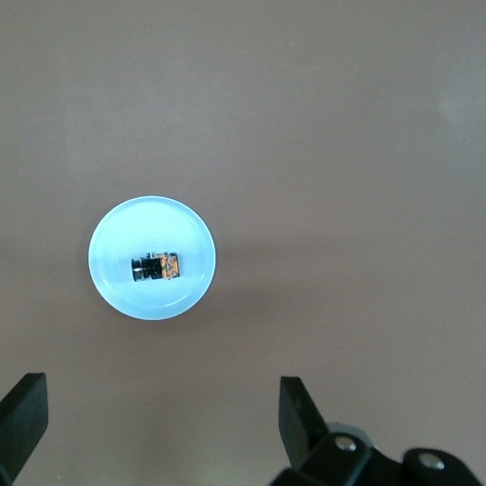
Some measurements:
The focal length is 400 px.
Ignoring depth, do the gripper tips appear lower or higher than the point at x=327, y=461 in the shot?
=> Higher
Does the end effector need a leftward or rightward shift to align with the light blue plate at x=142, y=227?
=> Left
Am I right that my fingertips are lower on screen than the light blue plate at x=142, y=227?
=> Yes
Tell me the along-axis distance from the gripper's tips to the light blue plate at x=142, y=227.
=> 42.8 centimeters
